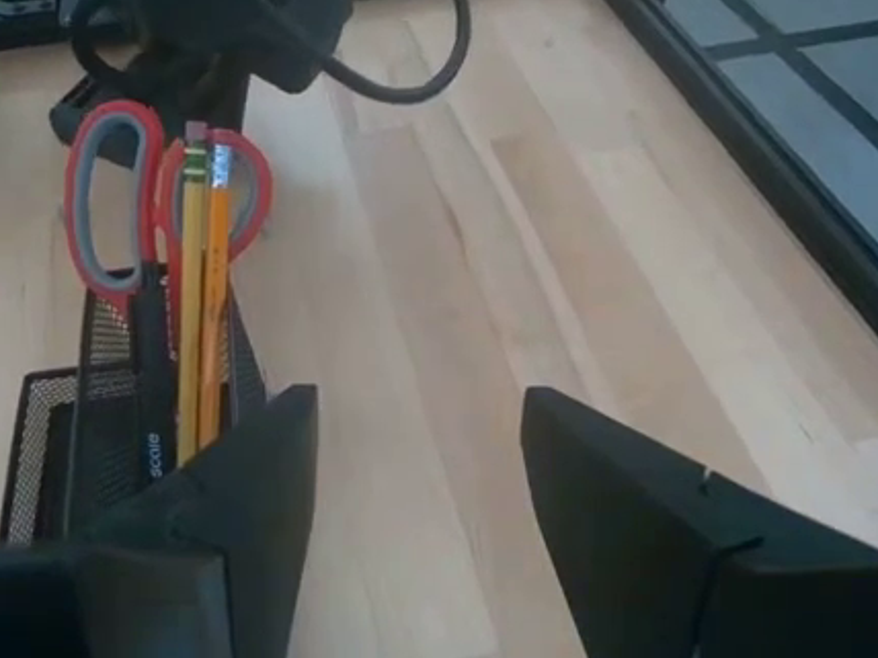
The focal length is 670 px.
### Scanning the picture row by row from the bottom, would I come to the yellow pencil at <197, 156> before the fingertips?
no

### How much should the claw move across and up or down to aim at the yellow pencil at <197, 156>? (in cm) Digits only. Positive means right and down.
[-6.6, -2.8]

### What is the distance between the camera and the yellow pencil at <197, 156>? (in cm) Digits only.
23.2

